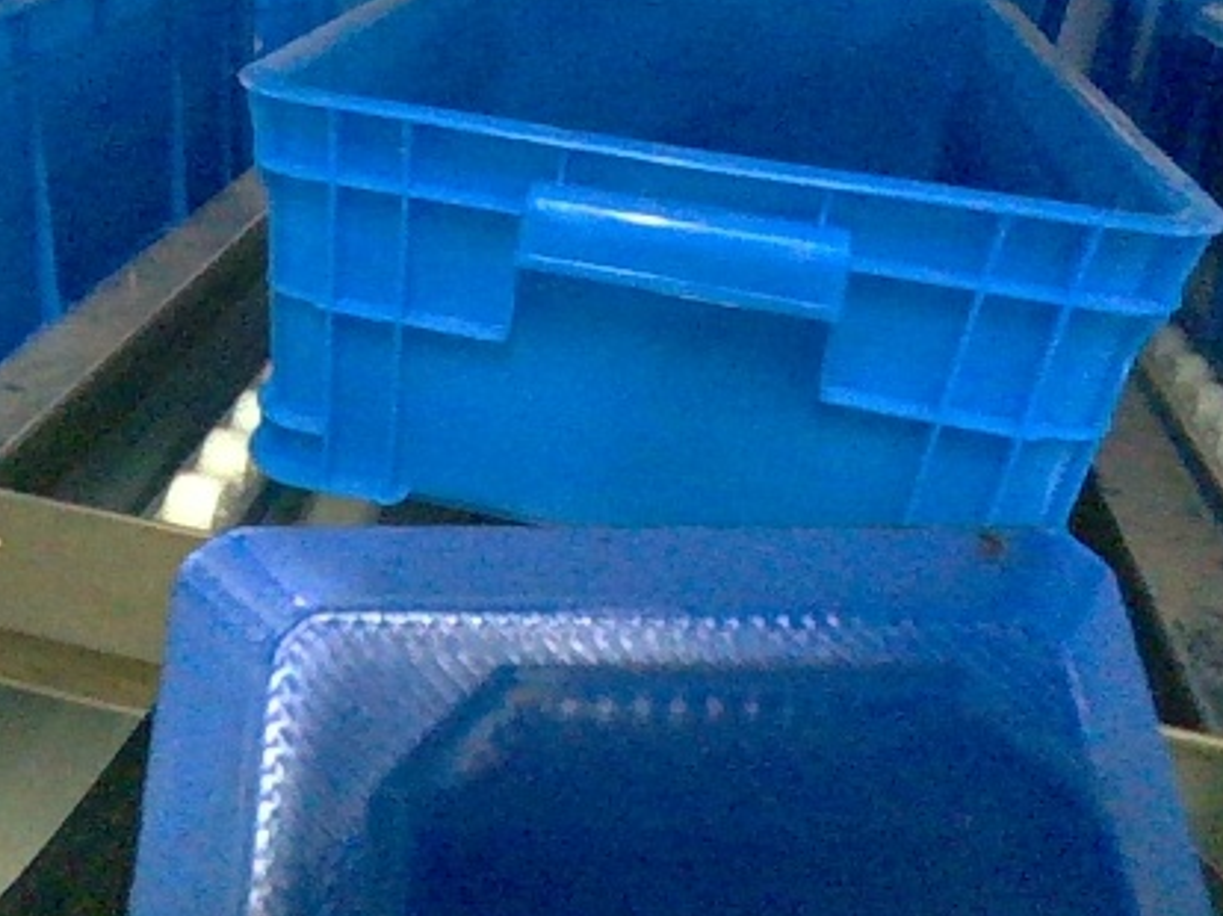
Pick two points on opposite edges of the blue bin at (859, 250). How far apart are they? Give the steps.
Physical size ~ 29.7 cm
Edges: (272, 211), (1189, 272)
Size in pixels = sqrt((1189 - 272)**2 + (272 - 211)**2) = 919 px
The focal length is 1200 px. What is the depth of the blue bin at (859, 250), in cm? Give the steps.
Depth = focal length * physical size / size in pixels = 1200 * 29.7 / 919 = 38.8 cm
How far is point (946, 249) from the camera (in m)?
0.37
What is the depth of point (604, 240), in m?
0.38
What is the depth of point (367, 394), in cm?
45.3
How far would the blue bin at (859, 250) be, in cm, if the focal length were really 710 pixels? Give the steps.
Depth = focal length * physical size / size in pixels = 710 * 29.7 / 919 = 22.9 cm
